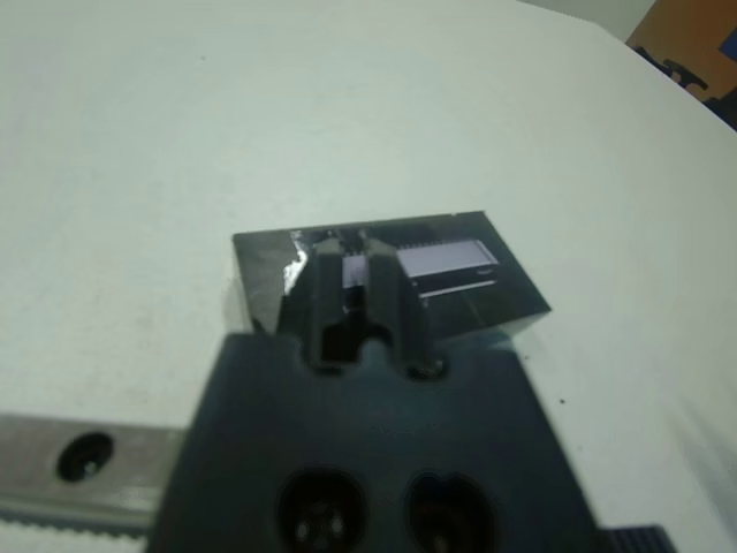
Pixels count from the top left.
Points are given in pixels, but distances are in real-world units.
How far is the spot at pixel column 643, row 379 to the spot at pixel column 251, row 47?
0.280 m
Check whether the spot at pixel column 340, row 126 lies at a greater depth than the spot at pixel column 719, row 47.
Nope
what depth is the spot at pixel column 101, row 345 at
0.103 m
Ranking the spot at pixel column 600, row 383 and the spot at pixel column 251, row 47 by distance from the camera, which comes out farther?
The spot at pixel column 251, row 47
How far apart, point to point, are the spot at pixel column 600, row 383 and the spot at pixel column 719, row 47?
2.356 m
